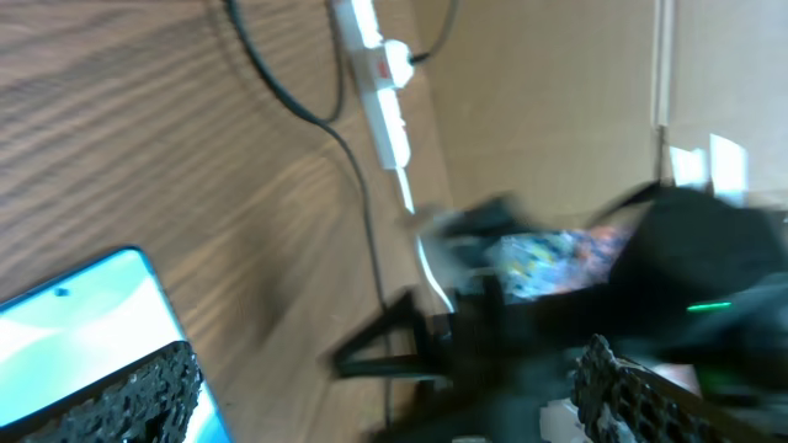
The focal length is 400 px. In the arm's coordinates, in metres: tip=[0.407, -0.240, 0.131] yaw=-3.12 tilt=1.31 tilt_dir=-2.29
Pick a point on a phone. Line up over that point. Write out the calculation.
Phone: at (86, 324)
Spot straight below the gripper: (34, 358)
Error right in the picture ~ 0.015 m
Error up in the picture ~ 0.013 m
Picture right, in the arm's axes = (cos(yaw), sin(yaw)) = (cos(-3.12), sin(-3.12)) = (-1.000, -0.022)
Picture up, in the arm's axes = (-sin(yaw), cos(yaw)) = (0.022, -1.000)
Move = error right * picture right + error up * picture up = 0.015 * (-1.000, -0.022) + 0.013 * (0.022, -1.000) = (-0.015, -0.013) m
New position = tip + move = (0.407, -0.240) + (-0.015, -0.013) = (0.392, -0.253) m
Distance to move = sqrt((-0.015)**2 + (-0.013)**2) = 0.01985 m
Lined up before moving (within 0.02 m)? 0.01985 < 0.02, so yes
